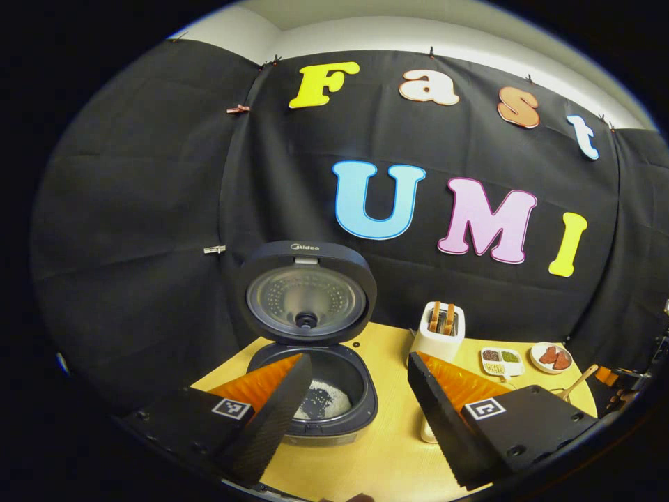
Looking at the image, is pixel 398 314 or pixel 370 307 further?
pixel 398 314

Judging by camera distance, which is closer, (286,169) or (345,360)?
(345,360)

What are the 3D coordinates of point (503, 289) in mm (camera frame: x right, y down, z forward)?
(598, 155, 617)

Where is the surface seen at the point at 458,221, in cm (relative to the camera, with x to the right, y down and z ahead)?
(40.8, -11.5, 64.9)

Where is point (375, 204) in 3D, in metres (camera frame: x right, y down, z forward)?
(0.140, -0.182, 0.743)

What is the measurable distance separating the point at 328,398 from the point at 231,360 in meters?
0.300

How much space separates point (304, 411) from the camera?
0.329 m

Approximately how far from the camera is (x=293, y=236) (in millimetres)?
826

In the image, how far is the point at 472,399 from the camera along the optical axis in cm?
6.4

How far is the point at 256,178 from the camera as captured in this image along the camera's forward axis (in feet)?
2.793

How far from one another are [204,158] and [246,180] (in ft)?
0.732

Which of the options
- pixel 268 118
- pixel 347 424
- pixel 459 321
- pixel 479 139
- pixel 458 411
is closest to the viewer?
pixel 458 411

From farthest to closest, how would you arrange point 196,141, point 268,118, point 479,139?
1. point 268,118
2. point 196,141
3. point 479,139

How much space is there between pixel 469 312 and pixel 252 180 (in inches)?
40.84

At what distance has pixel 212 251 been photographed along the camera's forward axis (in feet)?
2.761

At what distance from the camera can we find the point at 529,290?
577 millimetres

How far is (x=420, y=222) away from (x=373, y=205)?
17.4 cm

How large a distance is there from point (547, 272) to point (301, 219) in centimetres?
97.4

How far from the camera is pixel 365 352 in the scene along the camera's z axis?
591mm

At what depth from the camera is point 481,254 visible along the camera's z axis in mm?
638

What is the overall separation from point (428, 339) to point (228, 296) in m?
0.842

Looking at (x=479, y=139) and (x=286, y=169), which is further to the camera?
(x=286, y=169)

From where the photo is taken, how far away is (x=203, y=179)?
750 millimetres
